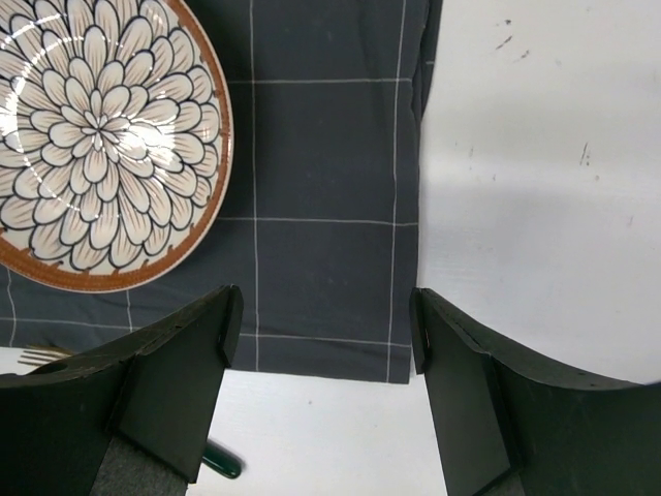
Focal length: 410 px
Please report the distance between the lens and the spot at pixel column 583, row 340.
11.1 inches from the camera.
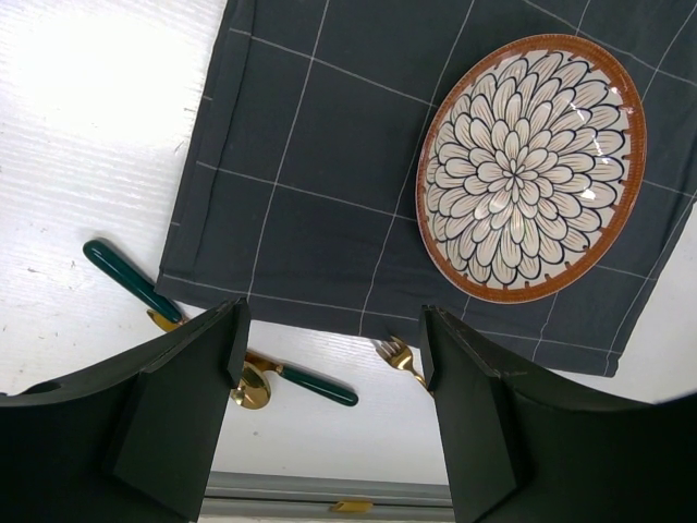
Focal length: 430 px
Please report the distance between the lens and the spot at pixel column 610, row 124.
13.6 inches from the camera.
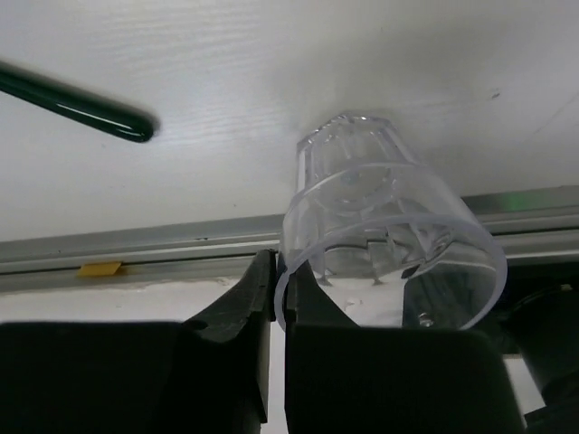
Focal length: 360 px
Please report the distance between the lens and the spot at pixel column 263, row 65.
6.6 inches from the camera.
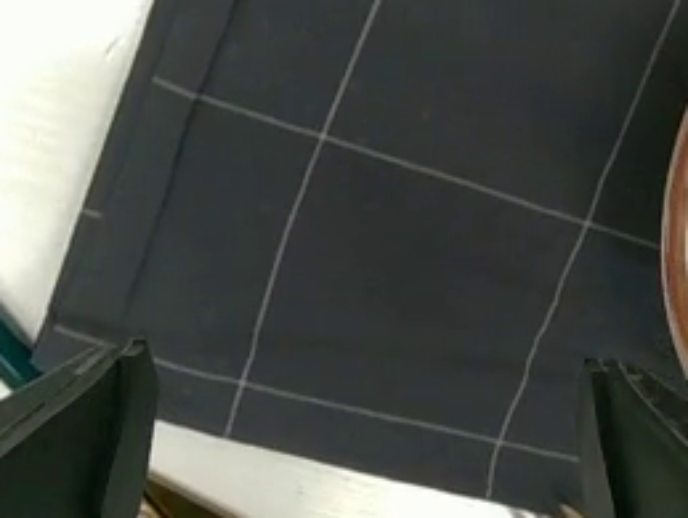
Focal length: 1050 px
Please report the distance between the lens and the spot at pixel column 601, row 139.
13.9 inches from the camera.
